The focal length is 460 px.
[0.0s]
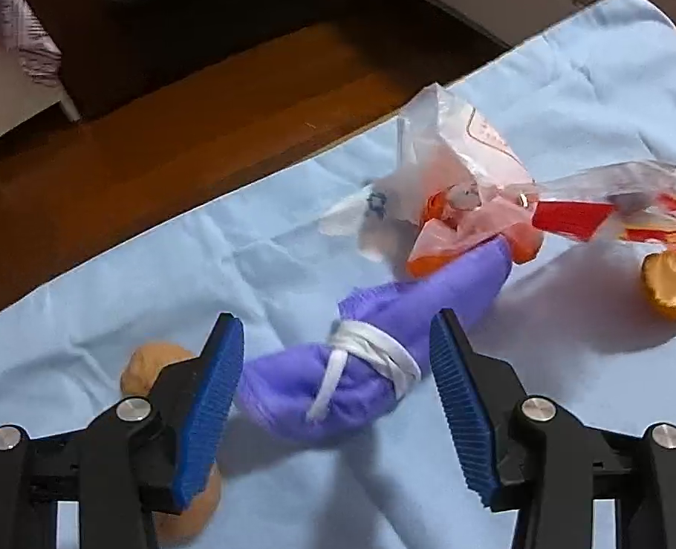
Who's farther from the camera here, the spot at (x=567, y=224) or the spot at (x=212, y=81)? the spot at (x=212, y=81)
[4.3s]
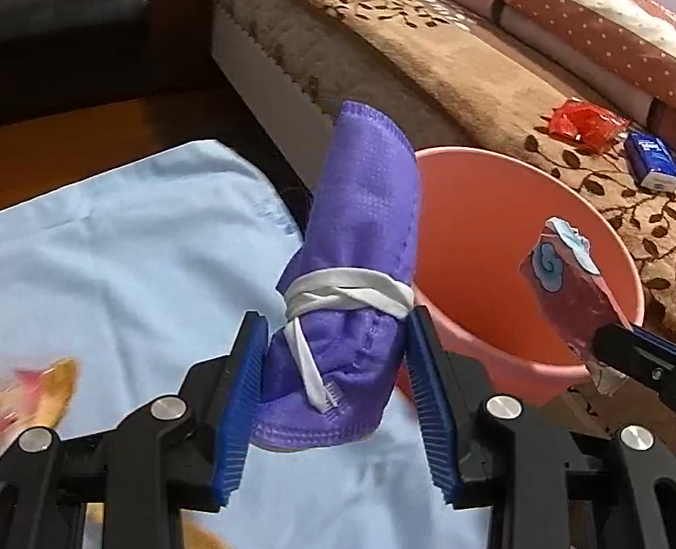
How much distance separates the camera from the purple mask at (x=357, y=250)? 11.9 cm
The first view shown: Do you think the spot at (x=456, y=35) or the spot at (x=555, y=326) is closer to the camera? the spot at (x=555, y=326)
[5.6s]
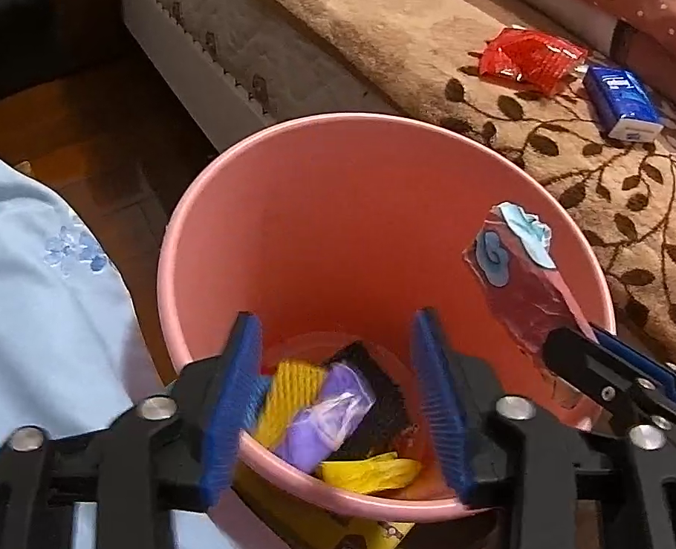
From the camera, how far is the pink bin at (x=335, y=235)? 31.3 cm
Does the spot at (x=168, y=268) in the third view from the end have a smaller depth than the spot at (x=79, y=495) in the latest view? no
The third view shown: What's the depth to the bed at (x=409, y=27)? 38.9 cm
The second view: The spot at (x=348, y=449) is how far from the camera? 22.7 cm
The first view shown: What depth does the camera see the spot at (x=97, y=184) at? 96.1 cm
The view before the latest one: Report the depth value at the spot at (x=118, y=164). 101.4 cm
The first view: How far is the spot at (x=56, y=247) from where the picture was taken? 88.9 cm
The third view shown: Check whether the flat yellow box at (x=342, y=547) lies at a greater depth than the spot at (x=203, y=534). yes
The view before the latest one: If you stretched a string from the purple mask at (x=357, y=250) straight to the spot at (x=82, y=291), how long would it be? 20.8 cm
